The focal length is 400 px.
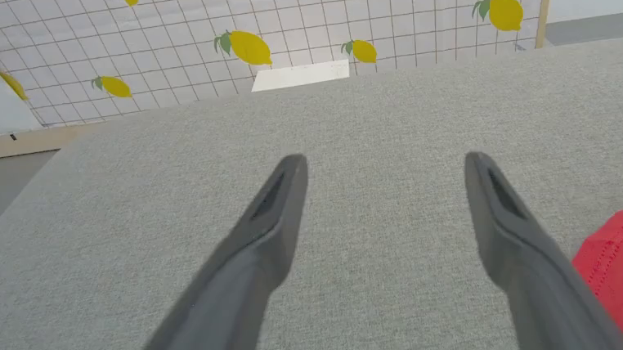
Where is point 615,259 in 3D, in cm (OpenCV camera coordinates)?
(14.9, 4.3, 18.0)

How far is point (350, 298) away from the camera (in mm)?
230

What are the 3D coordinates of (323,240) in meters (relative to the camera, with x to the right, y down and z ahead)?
(0.008, 0.041, 0.262)

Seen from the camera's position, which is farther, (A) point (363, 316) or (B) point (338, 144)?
(B) point (338, 144)

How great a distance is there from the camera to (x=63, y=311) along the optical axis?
0.914 ft

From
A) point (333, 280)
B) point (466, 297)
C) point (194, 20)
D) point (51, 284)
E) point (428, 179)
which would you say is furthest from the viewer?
point (194, 20)

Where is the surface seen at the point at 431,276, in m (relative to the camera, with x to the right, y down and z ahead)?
(0.068, 0.058, 0.225)

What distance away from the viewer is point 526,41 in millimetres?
863

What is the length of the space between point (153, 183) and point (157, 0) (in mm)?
653

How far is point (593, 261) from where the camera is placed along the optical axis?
0.183 m

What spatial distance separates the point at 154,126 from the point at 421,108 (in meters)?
0.276

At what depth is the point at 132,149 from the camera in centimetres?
40.9

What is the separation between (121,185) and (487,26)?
0.821m

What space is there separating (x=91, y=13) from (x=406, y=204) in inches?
35.05

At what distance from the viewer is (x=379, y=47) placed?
898 millimetres

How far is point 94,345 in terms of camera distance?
9.97 inches

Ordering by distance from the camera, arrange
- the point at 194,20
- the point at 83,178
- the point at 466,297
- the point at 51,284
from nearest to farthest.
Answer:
1. the point at 466,297
2. the point at 51,284
3. the point at 83,178
4. the point at 194,20

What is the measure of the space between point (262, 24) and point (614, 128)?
29.79 inches

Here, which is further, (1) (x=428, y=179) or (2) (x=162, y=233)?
(2) (x=162, y=233)

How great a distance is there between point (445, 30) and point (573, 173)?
0.709 meters

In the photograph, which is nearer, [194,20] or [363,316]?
[363,316]

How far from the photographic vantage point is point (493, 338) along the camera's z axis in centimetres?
19.5

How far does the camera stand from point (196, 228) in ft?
0.981
